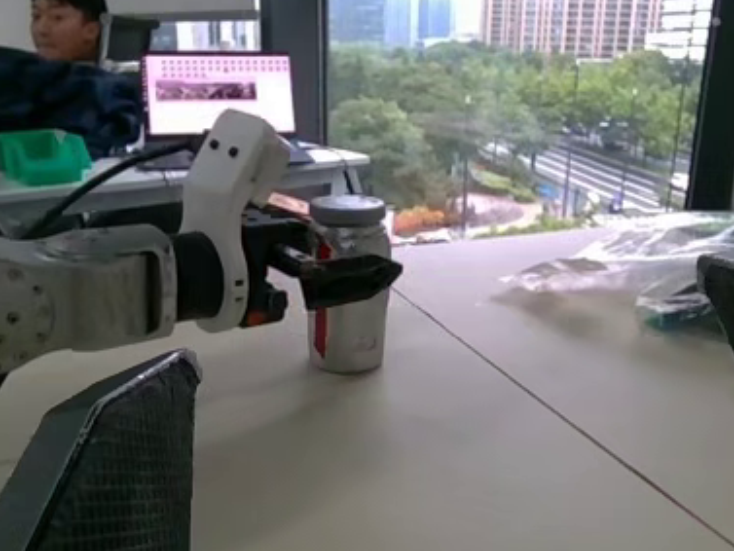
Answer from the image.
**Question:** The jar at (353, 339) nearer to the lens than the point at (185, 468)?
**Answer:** No.

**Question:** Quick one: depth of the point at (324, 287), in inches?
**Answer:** 16.9 inches.

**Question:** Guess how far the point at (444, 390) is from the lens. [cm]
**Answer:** 49.1 centimeters.

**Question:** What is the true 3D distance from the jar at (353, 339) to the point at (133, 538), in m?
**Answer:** 0.424 meters.

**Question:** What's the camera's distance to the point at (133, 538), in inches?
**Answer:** 3.0 inches.

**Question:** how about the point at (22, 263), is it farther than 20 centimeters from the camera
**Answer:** Yes.

